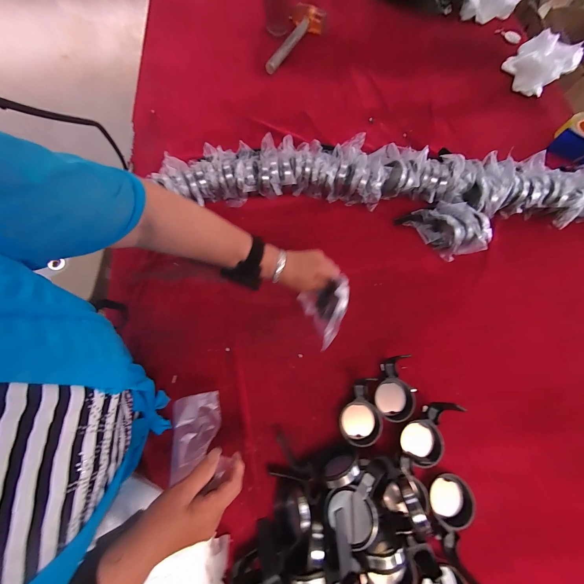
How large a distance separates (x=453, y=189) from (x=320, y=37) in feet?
2.357

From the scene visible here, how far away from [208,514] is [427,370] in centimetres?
42.6

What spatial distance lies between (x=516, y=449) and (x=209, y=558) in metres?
0.539

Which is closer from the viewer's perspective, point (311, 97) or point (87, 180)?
point (87, 180)

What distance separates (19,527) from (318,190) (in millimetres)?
646

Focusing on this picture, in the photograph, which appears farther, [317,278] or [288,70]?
[288,70]

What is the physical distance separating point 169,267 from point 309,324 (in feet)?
1.068

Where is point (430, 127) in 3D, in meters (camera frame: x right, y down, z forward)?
(0.386, -0.459, 0.704)

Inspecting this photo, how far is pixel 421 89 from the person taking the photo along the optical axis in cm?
74.7

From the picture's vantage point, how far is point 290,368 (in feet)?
1.592

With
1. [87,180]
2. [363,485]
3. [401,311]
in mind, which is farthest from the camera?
[401,311]

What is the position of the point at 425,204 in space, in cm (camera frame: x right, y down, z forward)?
(30.7, -20.0, 58.0)

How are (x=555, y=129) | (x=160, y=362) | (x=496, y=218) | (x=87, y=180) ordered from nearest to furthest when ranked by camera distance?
(x=87, y=180) < (x=160, y=362) < (x=496, y=218) < (x=555, y=129)

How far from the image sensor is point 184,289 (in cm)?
53.9

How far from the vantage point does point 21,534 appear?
0.184 m

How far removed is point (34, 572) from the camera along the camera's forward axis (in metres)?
0.185

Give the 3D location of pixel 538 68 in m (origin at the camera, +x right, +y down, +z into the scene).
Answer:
(0.688, -0.625, 0.705)

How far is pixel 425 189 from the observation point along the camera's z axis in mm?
576

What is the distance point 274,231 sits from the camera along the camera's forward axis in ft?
1.950

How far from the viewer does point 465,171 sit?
549 millimetres

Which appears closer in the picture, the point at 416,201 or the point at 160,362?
the point at 160,362

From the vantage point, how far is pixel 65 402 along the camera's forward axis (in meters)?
0.210

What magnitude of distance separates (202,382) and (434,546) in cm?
46.1
